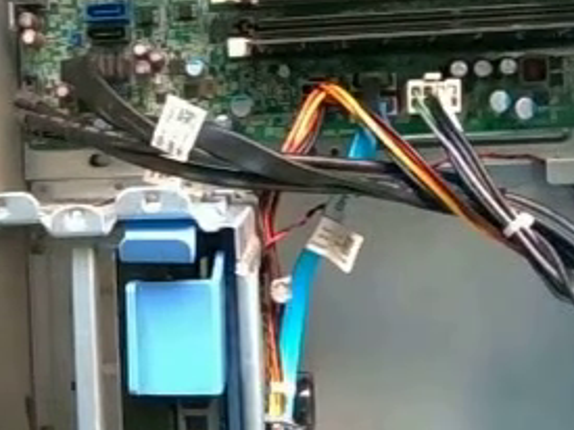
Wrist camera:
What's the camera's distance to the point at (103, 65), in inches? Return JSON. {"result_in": 12.6}
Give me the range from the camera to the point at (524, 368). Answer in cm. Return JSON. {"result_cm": 35.3}
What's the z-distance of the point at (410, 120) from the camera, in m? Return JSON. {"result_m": 0.320}
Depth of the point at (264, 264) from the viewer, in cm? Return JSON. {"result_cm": 27.1}
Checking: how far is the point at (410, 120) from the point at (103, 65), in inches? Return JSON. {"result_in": 4.8}
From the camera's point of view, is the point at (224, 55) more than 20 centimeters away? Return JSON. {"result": true}
